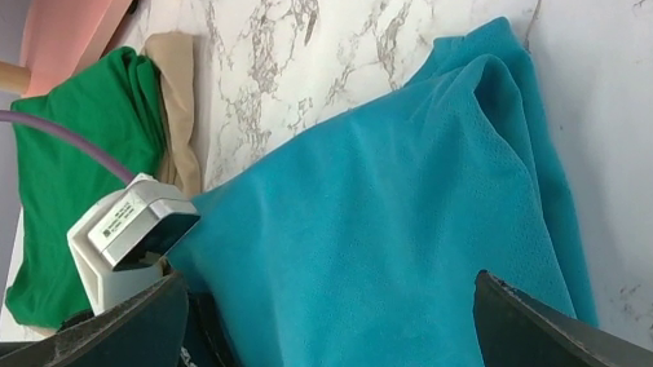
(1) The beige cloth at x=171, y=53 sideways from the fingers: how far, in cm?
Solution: 11.2 left
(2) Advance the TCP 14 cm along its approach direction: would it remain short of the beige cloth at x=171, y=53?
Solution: Yep
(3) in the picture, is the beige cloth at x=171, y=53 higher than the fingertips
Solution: Yep
